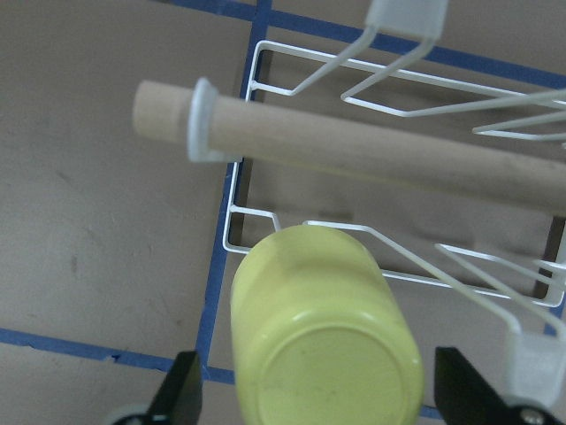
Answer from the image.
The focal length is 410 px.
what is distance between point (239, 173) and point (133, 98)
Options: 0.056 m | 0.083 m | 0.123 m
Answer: 0.083 m
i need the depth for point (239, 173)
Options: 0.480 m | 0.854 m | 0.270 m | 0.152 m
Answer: 0.270 m
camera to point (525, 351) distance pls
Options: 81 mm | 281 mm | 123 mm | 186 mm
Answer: 123 mm
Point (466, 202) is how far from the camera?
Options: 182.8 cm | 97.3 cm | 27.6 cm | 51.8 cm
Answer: 27.6 cm
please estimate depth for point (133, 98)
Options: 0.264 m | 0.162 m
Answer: 0.264 m
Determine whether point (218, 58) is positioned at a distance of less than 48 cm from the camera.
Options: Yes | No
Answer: Yes
